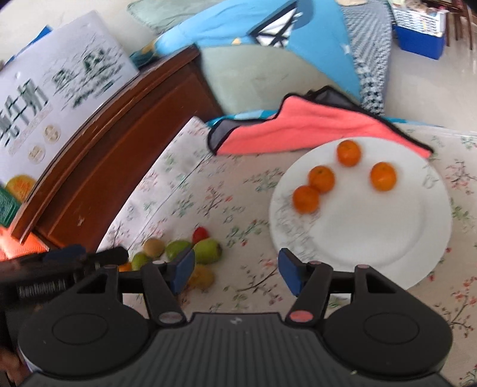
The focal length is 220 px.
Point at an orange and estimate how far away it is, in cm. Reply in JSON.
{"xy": [320, 176], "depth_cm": 22.9}
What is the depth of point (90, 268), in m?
0.140
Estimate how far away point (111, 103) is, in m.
0.302
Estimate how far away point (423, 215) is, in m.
0.167
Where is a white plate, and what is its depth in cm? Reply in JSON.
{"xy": [398, 230], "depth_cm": 17.6}
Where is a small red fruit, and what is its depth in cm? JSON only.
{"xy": [201, 234], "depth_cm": 26.9}
